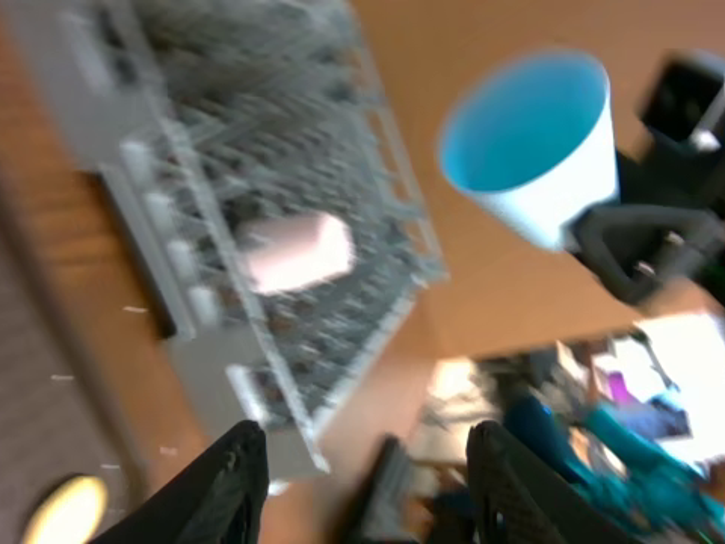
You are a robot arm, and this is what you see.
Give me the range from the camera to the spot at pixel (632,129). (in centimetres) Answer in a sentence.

The distance between the lens and the spot at pixel (632,129) is 78.3 centimetres.

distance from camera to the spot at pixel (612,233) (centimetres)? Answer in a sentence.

The range from the camera to the spot at pixel (612,233) is 25.4 centimetres.

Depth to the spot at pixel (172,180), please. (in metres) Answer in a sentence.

The spot at pixel (172,180) sits 0.366 metres from the camera.

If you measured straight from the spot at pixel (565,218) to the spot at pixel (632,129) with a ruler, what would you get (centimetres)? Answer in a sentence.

From the spot at pixel (565,218) to the spot at pixel (632,129) it is 67.0 centimetres.

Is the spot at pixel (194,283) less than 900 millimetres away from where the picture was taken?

Yes.

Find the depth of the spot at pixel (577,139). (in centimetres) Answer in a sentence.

The spot at pixel (577,139) lies at roughly 22.6 centimetres from the camera.

